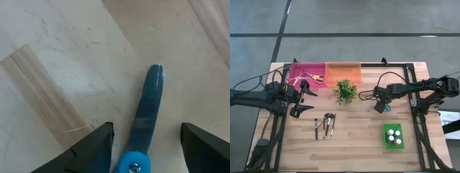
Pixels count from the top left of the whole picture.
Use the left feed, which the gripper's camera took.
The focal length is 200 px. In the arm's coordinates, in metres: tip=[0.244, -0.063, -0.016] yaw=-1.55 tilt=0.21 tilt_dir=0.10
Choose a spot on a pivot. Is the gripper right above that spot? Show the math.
Pivot: pixel (134, 169)
Spot straight below the gripper: (151, 134)
Gap right in the picture ≈ -0.009 m
Gap up in the picture ≈ -0.017 m
Picture right, in the arm's axes = (cos(yaw), sin(yaw)) = (cos(-1.55), sin(-1.55)) = (0.021, -1.000)
Picture up, in the arm's axes = (-sin(yaw), cos(yaw)) = (1.000, 0.021)
Move = gap right × picture right + gap up × picture up = -0.009 × (0.021, -1.000) + (-0.017) × (1.000, 0.021) = (-0.017, 0.009) m
New position = tip + move = (0.244, -0.063) + (-0.017, 0.009) = (0.227, -0.054) m
Distance to move = √((-0.017)² + 0.009²) = 0.019 m
Lined up (within 0.02 m)? 0.019 < 0.02, so yes
